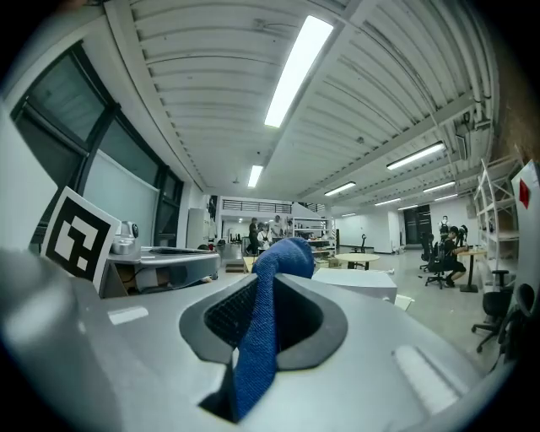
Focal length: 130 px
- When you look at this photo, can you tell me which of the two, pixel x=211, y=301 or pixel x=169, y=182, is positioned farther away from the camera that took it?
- Pixel x=169, y=182.
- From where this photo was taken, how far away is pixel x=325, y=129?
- 1.69 metres.
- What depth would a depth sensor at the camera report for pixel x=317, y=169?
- 2.98 metres.
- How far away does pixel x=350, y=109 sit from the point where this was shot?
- 1.24 metres.
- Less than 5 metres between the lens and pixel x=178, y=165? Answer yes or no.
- Yes.
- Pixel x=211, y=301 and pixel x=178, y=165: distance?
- 3.07 metres.
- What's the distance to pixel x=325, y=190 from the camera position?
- 3.99 metres.
